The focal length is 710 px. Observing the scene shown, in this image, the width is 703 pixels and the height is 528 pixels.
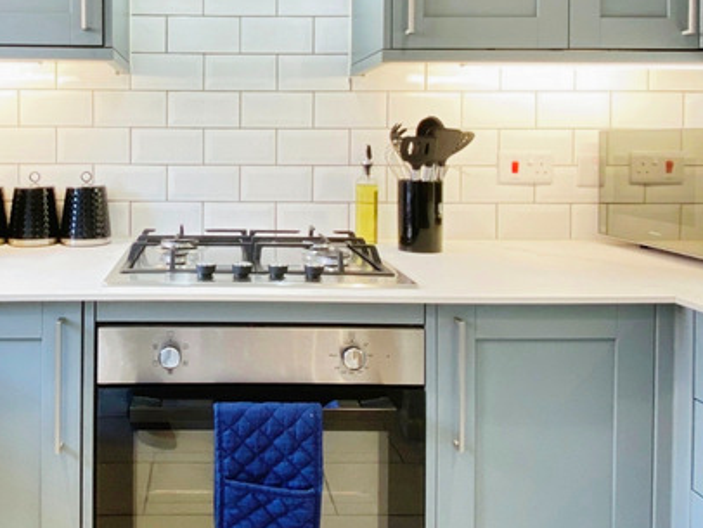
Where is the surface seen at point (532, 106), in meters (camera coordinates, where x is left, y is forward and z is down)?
(-0.50, 2.13, -0.46)

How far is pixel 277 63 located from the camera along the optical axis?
199 centimetres

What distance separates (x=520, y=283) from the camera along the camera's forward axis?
1.57 m

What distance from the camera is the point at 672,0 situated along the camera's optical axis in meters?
1.83

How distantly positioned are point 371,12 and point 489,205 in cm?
68

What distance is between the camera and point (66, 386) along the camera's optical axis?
1.35 metres

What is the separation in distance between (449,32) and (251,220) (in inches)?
29.3

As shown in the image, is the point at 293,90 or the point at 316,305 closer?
the point at 316,305

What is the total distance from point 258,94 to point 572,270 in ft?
3.05

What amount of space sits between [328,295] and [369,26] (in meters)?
0.77

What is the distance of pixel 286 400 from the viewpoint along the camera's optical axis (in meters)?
1.43

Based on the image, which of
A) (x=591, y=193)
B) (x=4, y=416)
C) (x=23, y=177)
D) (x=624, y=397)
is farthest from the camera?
(x=591, y=193)

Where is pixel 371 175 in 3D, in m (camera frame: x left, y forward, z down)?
(-0.05, 2.07, -0.26)

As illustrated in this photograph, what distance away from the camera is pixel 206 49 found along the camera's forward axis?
1944mm

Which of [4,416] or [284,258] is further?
[284,258]

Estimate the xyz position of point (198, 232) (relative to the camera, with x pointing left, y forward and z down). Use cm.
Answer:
(45, 202, -9)

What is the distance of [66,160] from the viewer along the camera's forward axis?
75.0 inches

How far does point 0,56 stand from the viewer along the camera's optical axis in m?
1.53

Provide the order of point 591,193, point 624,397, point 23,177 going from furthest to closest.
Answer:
point 591,193
point 23,177
point 624,397

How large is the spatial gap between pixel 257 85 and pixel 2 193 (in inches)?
30.8

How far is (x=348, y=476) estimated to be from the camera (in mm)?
1500

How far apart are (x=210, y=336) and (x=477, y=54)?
93 centimetres

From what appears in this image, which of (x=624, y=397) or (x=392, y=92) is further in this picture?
(x=392, y=92)
